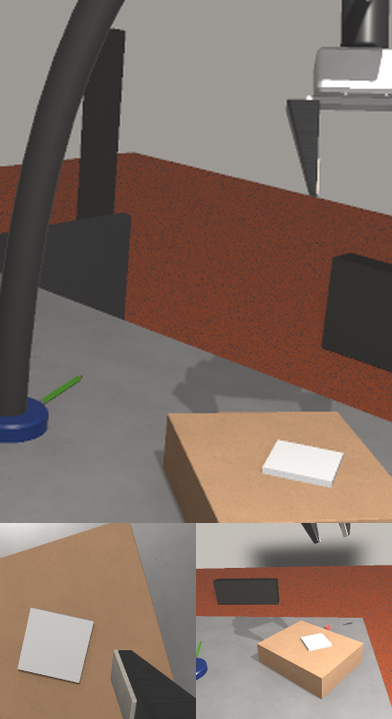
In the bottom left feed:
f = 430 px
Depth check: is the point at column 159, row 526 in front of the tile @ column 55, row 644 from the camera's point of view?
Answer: no
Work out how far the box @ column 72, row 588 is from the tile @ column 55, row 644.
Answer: roughly 6.1 cm
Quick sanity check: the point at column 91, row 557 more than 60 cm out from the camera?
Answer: no
